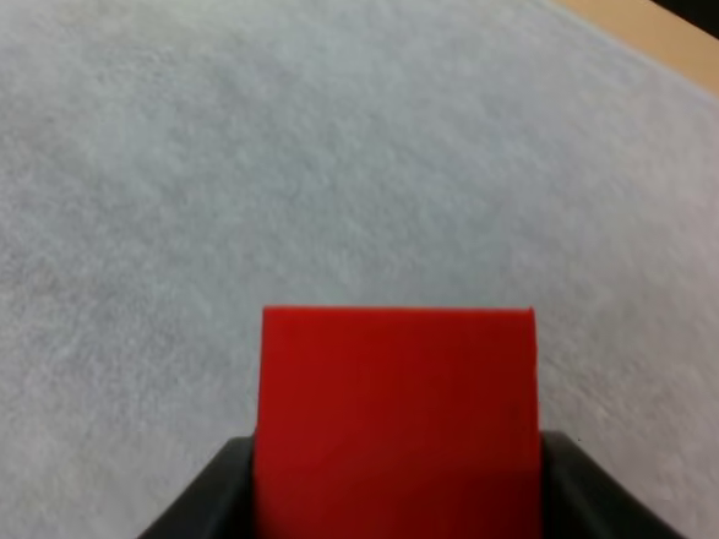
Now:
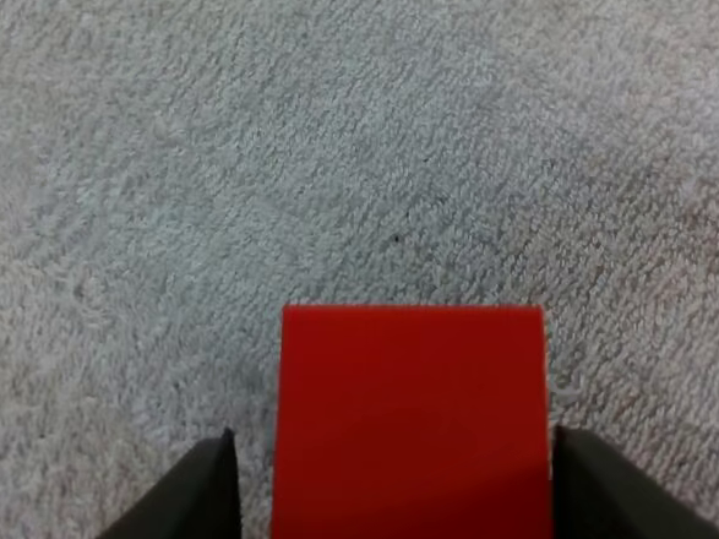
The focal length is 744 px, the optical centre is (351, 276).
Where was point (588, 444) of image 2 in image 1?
on the gripper
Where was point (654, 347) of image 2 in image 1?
out of view
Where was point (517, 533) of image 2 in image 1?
on the gripper
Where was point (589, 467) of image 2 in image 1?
on the gripper
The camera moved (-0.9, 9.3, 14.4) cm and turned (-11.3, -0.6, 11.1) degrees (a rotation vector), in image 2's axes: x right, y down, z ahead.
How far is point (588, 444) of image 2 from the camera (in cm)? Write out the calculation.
In image 1: it moves with the camera, so can't triangulate
Depth by eye ≈ 10.6 cm
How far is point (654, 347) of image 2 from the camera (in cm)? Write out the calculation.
In image 1: out of view, so can't triangulate
Depth by eye ≈ 18.0 cm
